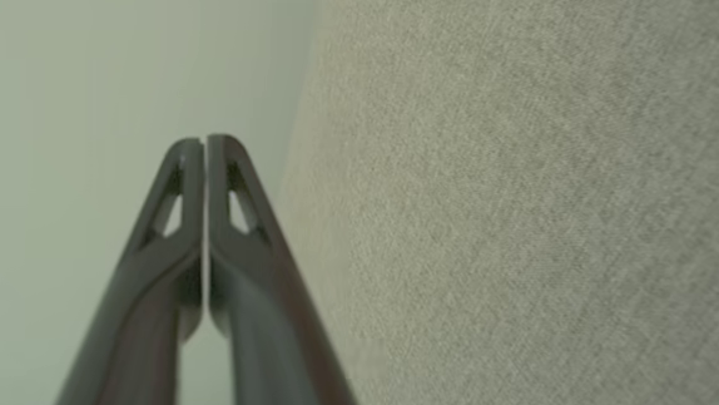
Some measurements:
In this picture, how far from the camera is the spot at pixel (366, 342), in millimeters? 331
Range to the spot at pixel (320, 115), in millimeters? 399
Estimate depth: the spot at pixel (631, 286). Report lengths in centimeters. 18.5
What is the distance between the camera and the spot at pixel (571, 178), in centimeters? 19.9
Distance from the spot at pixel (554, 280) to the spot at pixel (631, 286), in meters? 0.027
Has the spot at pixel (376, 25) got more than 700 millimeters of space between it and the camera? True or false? false
